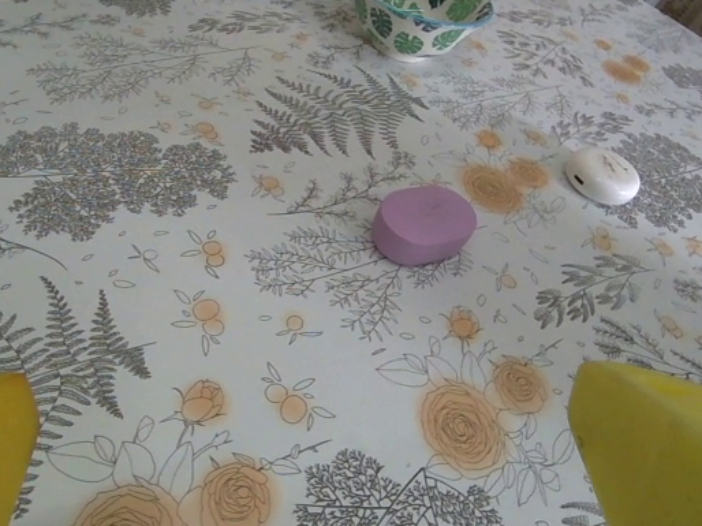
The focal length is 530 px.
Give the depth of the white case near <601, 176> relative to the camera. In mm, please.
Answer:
I'd say 364 mm.
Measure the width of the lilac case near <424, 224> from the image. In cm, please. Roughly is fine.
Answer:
Roughly 6 cm.
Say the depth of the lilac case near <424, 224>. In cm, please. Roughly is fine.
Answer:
29 cm from the camera.
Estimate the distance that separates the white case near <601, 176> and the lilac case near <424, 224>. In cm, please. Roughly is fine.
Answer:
It's about 16 cm.
